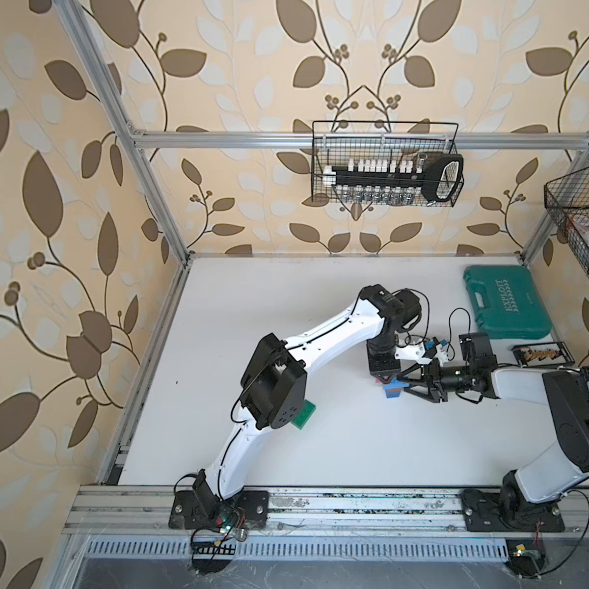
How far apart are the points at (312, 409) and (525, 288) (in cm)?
72.3
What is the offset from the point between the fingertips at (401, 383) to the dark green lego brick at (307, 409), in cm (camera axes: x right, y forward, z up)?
-22.8, 0.3, -6.4
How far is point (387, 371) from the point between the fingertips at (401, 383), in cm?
14.8
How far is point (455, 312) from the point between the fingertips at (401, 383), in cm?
21.7
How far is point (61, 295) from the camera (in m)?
0.729
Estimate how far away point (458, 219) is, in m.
1.144
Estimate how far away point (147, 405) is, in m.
0.917
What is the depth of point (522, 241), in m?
1.216
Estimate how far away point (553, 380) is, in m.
0.502
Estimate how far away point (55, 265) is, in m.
0.712
